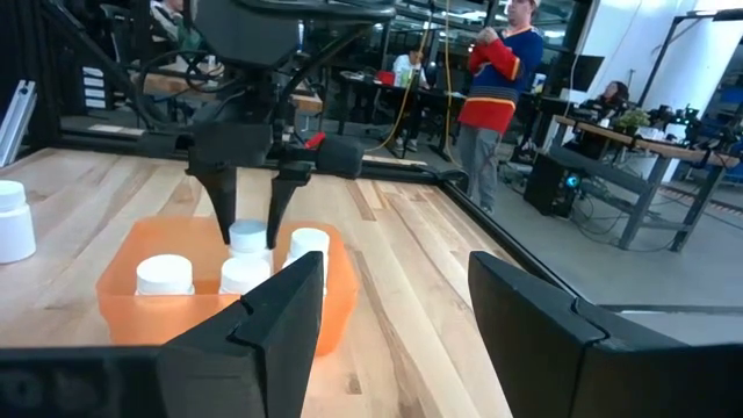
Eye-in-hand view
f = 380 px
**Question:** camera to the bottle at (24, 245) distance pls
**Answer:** 14.3 inches

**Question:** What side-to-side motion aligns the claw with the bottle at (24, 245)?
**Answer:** 13.6 inches left

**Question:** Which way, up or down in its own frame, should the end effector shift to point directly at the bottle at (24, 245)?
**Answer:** down

